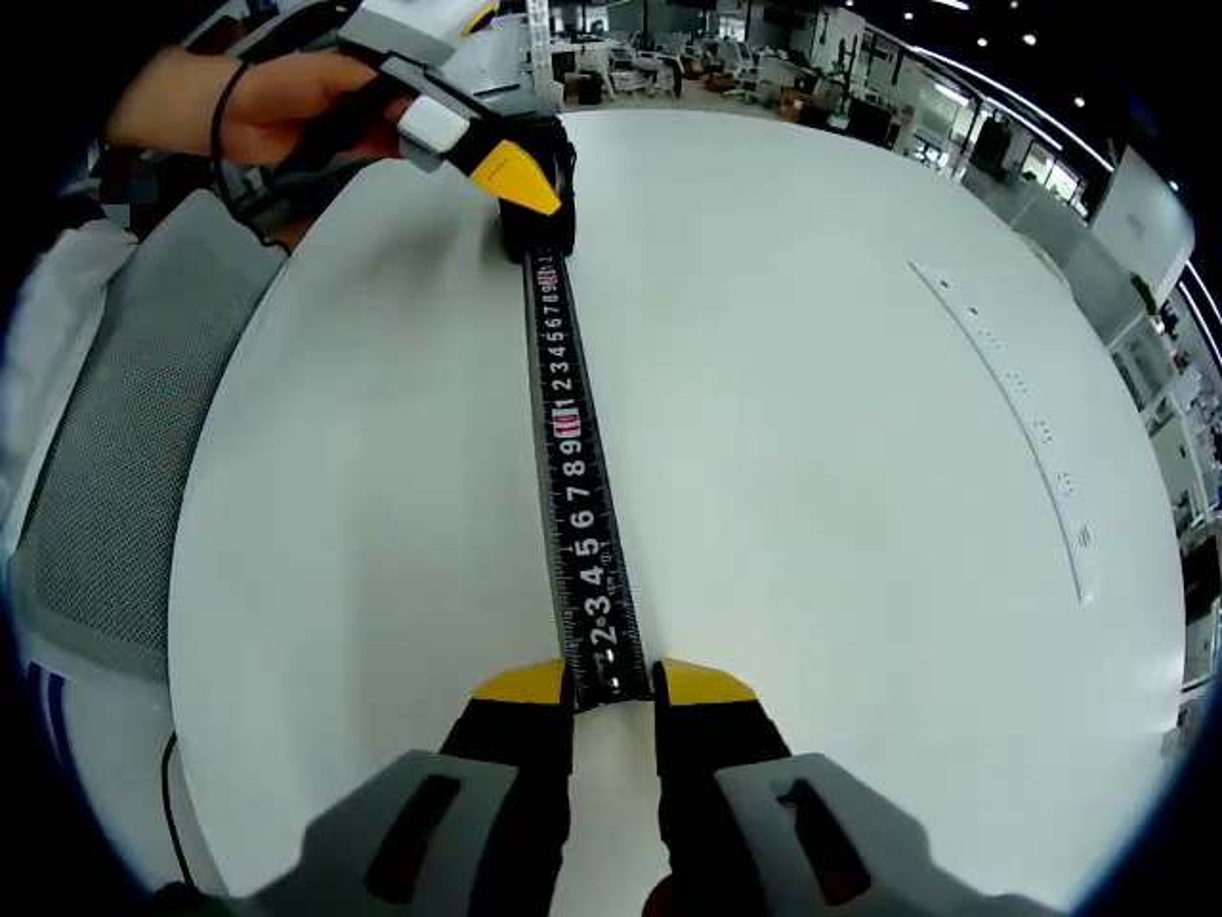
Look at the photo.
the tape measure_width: 0.9 inches.
